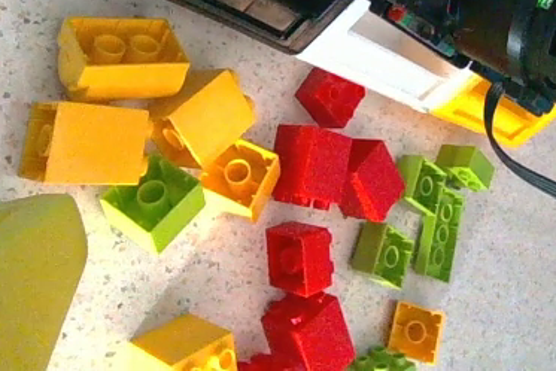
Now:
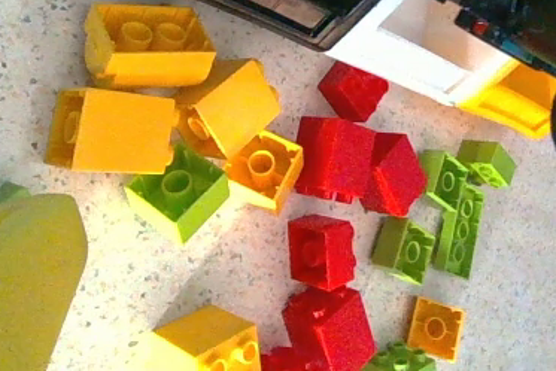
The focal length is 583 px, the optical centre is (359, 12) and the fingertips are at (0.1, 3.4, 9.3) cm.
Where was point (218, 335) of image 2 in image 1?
[194, 344]
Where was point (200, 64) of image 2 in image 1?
[174, 75]
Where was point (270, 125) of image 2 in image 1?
[246, 134]
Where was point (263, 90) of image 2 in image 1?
[237, 99]
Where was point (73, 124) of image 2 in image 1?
[47, 137]
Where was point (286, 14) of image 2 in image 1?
[257, 16]
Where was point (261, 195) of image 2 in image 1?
[238, 204]
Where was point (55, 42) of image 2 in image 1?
[29, 56]
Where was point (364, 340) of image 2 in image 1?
[343, 345]
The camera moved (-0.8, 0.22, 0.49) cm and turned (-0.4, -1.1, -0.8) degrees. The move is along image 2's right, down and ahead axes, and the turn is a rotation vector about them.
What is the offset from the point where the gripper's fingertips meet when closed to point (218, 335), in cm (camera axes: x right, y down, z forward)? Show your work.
In image 1: (194, 344)
Lens distortion: small
With the camera's turn undone = (194, 344) rotated by (0.4, 1.1, 0.8) degrees = (202, 335)
Parallax in x = 202 - 218 = -16 px
Pixels from centre = 202 - 359 = -157 px
Depth = (focal length · move right - pixels from centre · move ahead) / parallax = (583 · (-0.8) - (-157) · 0.49) / (-16) = (-466.4 - (-76.93)) / (-16) = -389.47 / (-16) = 24.3 cm
Right of the camera ≈ -6.0 cm
Down from the camera ≈ 13.6 cm
Offset = (right, down, depth) - fingertips = (-6.0, 13.6, 24.3) - (0.1, 3.4, 9.3) = (-6.1, 10.2, 15.0) cm
Between the fingers? no
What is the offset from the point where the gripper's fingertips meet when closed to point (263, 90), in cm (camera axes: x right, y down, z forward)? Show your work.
In image 1: (237, 99)
Lens distortion: small
With the camera's turn undone = (237, 99) rotated by (0.4, 1.1, 0.8) degrees = (248, 93)
Parallax in x = 248 - 263 = -15 px
Pixels from centre = 248 - 359 = -111 px
Depth = (focal length · move right - pixels from centre · move ahead) / parallax = (583 · (-0.8) - (-111) · 0.49) / (-15) = (-466.4 - (-54.39)) / (-15) = -412.01 / (-15) = 27.5 cm
Right of the camera = (x - centre x) · depth / focal length = (263 - 359) · 27.5 / 583 = -4.5 cm
Down from the camera = (y - centre y) · depth / focal length = (90 - 12) · 27.5 / 583 = 3.7 cm
Offset = (right, down, depth) - fingertips = (-4.5, 3.7, 27.5) - (0.1, 3.4, 9.3) = (-4.6, 0.3, 18.2) cm
Between the fingers? no
